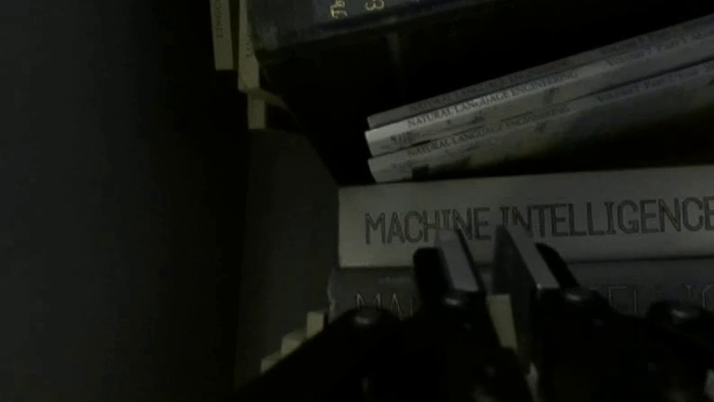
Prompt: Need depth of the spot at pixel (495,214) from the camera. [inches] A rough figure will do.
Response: Approx. 11 inches.

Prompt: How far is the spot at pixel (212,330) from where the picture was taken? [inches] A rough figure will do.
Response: Approx. 16 inches.

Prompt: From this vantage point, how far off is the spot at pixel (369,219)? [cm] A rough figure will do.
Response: Approx. 30 centimetres.

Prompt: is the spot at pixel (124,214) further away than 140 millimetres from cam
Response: Yes.

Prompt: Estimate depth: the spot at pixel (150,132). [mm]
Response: Approx. 326 millimetres.

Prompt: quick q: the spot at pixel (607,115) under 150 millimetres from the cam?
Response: No.

